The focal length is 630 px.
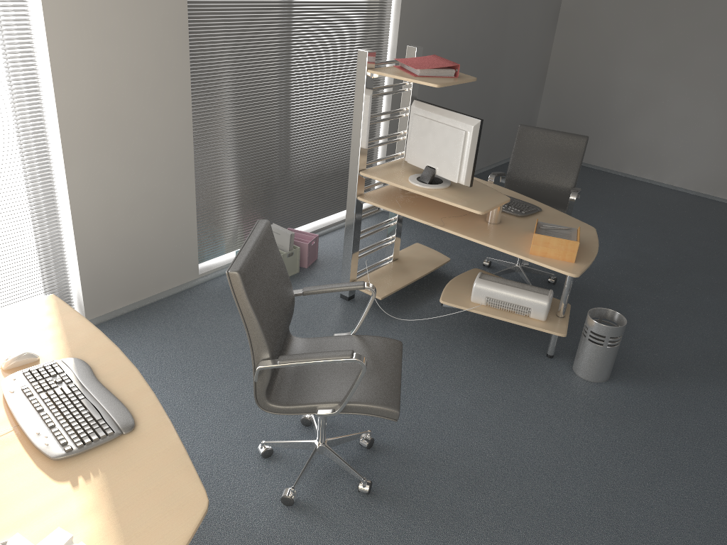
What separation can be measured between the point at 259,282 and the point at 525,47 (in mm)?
5517

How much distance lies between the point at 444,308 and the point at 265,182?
1544mm

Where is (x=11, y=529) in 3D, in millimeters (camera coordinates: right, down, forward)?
(-852, 623, 1525)

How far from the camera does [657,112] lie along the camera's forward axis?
6.82 meters

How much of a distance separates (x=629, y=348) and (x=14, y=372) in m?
3.34

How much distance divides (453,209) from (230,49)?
1672 millimetres

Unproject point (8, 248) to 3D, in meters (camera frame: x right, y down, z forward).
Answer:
(-1.80, -0.12, 3.19)

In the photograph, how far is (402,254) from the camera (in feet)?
14.8

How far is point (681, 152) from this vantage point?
679cm

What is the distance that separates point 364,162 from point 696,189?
186 inches

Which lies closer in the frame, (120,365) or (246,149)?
(120,365)

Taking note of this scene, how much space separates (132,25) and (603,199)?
4.86 m

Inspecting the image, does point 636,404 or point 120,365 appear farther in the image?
point 636,404

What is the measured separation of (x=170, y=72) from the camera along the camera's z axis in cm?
350

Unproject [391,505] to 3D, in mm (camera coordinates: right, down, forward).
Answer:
(117, 974, 2630)

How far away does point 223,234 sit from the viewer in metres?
4.33

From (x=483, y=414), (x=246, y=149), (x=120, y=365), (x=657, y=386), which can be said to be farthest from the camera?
(x=246, y=149)

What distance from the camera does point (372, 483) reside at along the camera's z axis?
8.95ft

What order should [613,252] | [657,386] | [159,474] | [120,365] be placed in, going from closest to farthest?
[159,474], [120,365], [657,386], [613,252]

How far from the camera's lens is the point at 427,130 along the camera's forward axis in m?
3.57

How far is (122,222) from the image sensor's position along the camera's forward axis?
3.58 meters

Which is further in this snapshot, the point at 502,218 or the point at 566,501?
the point at 502,218

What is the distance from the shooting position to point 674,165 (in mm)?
6872
